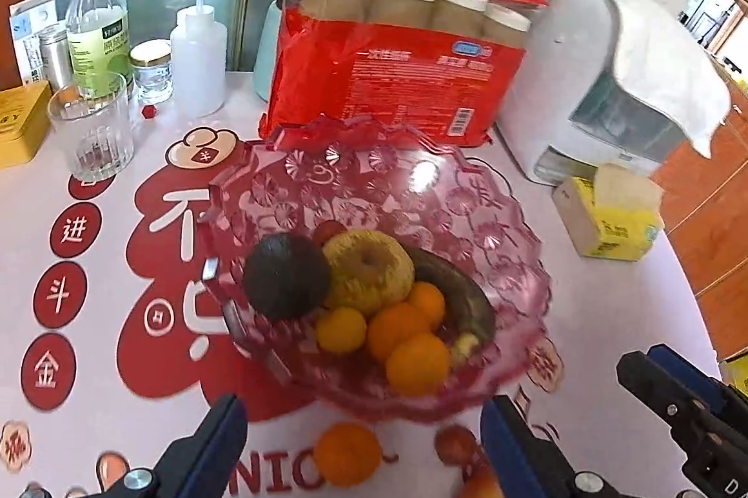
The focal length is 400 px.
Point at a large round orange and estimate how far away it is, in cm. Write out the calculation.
Location: (402, 320)
Edge pixels: (367, 348), (419, 310)
Span in pixels = √((419 - 367)² + (348 - 310)²) = 64 px
Actual span ≈ 4.4 cm
Depth = focal length × actual span / span in pixels = 400 × 4.4 / 64 = 27.5 cm
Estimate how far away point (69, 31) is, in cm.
26.1
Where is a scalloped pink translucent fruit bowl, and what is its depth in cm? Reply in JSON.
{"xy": [359, 172], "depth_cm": 36.4}
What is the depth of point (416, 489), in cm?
27.0
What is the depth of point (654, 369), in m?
0.147
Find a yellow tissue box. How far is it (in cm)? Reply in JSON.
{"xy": [603, 233], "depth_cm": 40.0}
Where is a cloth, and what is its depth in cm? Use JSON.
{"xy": [659, 64], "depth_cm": 27.8}
